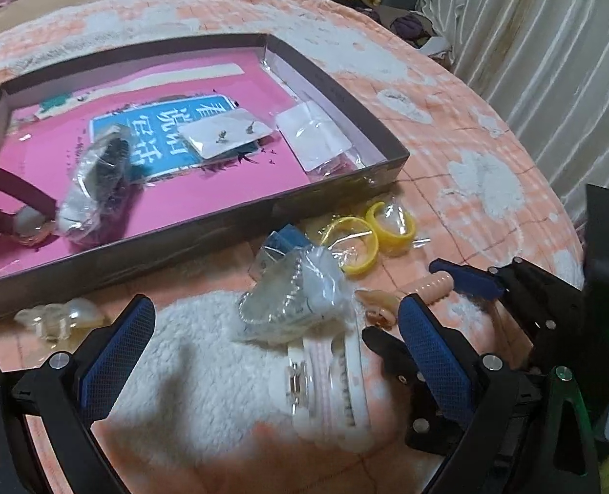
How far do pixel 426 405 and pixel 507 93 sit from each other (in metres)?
1.56

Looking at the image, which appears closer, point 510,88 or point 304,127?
point 304,127

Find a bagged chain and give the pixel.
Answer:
[290,296]

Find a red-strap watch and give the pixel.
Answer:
(7, 194)

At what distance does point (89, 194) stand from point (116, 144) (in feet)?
0.11

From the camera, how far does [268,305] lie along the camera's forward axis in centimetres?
13.1

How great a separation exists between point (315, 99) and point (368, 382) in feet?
0.78

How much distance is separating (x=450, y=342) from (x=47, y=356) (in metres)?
0.18

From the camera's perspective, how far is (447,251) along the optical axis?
0.21 meters

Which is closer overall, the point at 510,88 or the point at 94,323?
the point at 94,323

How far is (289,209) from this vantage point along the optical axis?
0.536ft

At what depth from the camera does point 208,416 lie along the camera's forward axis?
4.78 inches

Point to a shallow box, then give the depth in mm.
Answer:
(197, 243), 143 mm

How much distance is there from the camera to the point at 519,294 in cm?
15.5

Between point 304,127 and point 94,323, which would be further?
point 304,127

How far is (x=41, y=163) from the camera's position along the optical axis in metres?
0.15

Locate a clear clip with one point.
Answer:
(55, 316)

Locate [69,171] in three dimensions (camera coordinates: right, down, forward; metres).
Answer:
(-0.161, -0.049, 0.156)

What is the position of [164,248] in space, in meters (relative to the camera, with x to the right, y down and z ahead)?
(-0.065, 0.002, 0.130)

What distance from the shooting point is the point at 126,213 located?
15.4 cm

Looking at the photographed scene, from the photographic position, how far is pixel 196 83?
24.3 cm

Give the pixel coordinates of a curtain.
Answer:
(544, 28)
